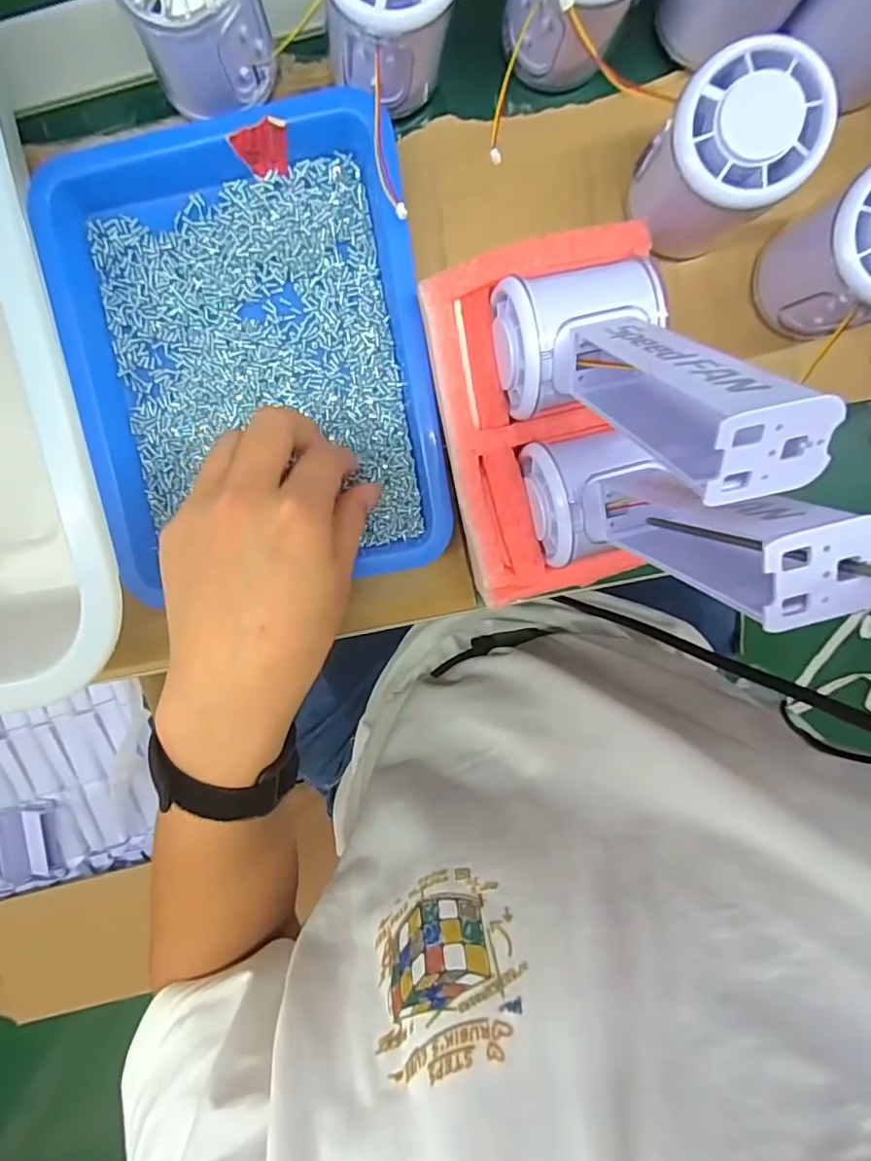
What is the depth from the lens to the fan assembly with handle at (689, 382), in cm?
19.3
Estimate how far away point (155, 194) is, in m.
0.260
